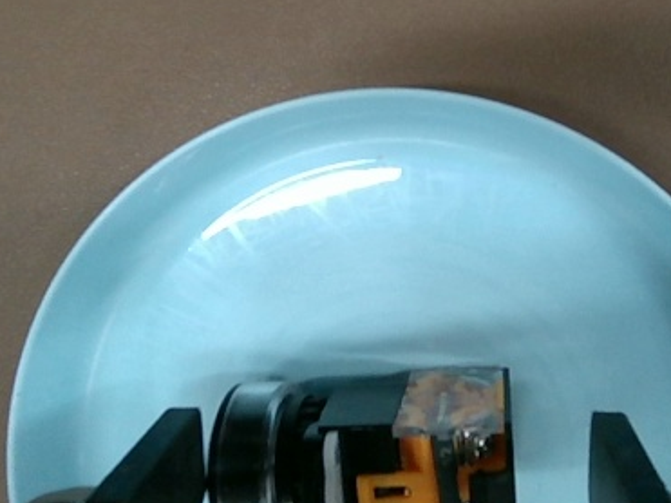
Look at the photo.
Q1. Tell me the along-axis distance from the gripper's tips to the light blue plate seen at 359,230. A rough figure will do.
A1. 7 mm

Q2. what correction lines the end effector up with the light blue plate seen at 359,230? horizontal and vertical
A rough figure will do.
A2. Left: 9 mm / up: 52 mm

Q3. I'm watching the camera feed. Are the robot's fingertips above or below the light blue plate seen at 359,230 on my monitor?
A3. Below

